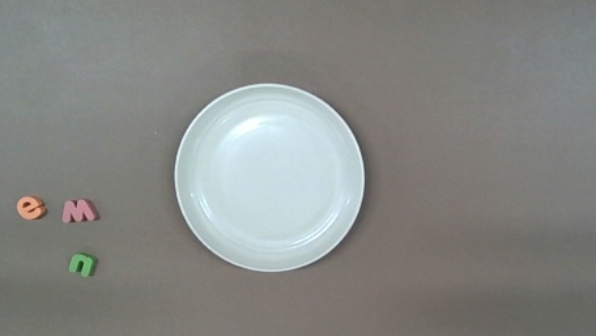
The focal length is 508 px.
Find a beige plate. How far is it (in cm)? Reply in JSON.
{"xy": [270, 177], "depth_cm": 55.0}
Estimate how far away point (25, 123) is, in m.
0.544
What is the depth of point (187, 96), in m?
0.539
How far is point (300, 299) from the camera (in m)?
0.580
